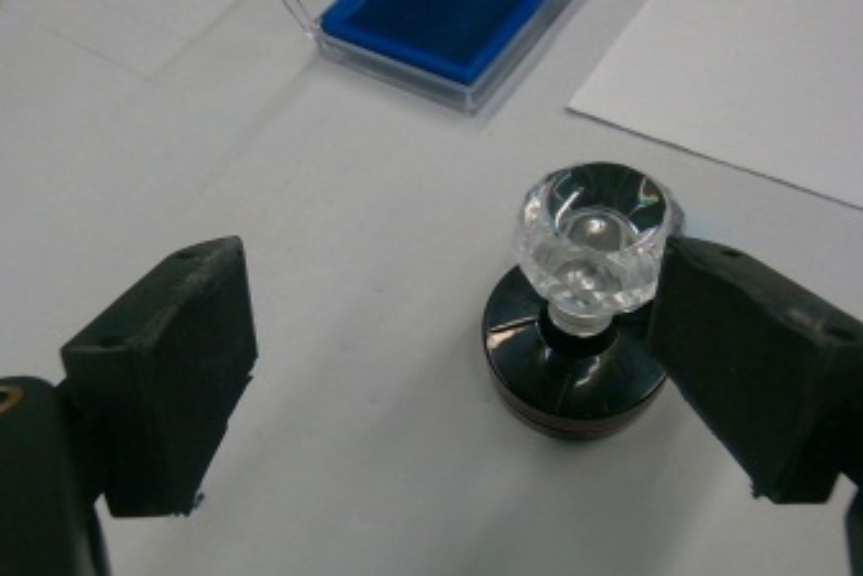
### Determine whether the faceted crystal knob located at (600, 216) or the paper sheet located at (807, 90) is closer to the camera.
The faceted crystal knob

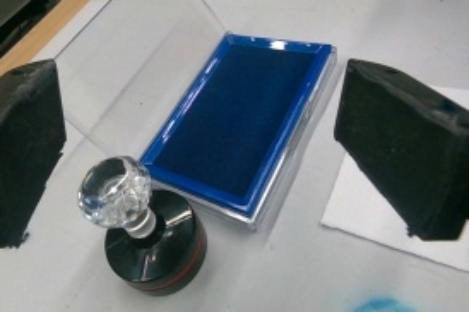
### Determine whether the paper sheet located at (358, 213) or the faceted crystal knob located at (113, 192) is closer to the camera.
The faceted crystal knob

